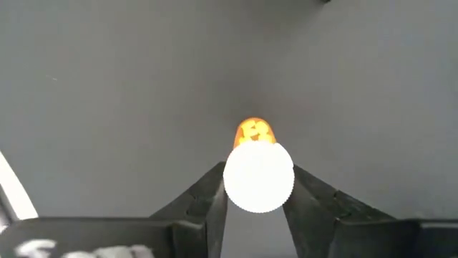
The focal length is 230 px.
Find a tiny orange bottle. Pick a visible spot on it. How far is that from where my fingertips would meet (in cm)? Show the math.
Where the fingertips would meet: at (252, 170), depth ≈ 10.9 cm
Tiny orange bottle: at (258, 168), depth ≈ 8.6 cm
Ahead = object depth - fingertip depth = 8.6 - 10.9 = -2.3 cm
Right of the fingertips ≈ 0.0 cm
Down from the fingertips ≈ -0.4 cm
Total distance = sqrt(ahead^2 + right^2 + down^2) = sqrt((-2.3)^2 + 0.0^2 + (-0.4)^2) = 2.3 cm
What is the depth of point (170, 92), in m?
0.158
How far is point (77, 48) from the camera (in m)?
0.156
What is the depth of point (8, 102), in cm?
16.7
